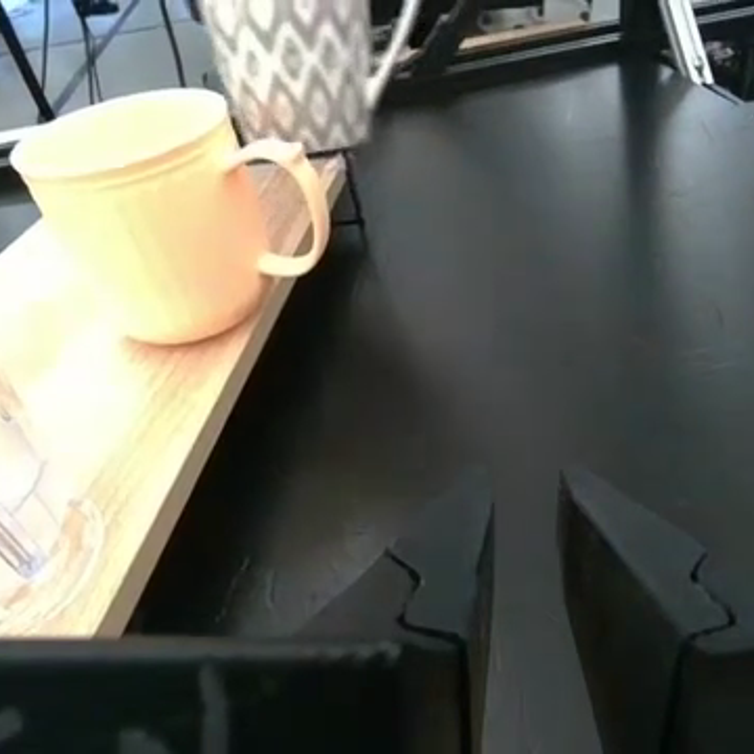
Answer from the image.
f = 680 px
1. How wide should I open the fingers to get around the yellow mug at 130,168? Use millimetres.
about 96 mm
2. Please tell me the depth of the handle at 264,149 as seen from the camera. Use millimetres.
about 267 mm
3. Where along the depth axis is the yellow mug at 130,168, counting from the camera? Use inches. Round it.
about 10 in
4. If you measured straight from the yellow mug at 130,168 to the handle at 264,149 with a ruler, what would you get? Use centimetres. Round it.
about 5 cm
